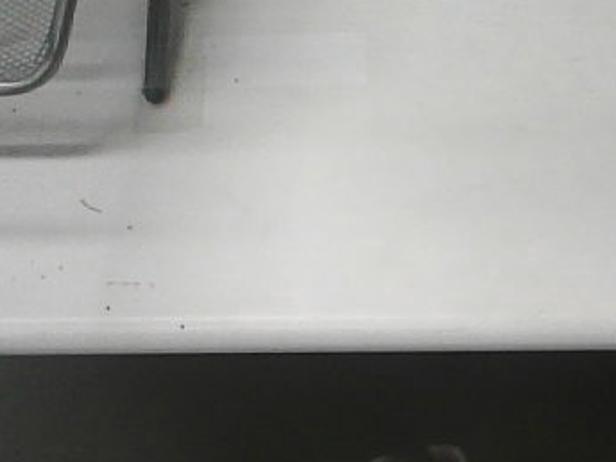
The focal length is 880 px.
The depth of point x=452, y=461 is 10.7 cm.
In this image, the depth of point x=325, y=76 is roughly 41.7 cm.
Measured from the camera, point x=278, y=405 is 111.5 cm away.
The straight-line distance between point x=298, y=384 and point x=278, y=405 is 3.7 cm.
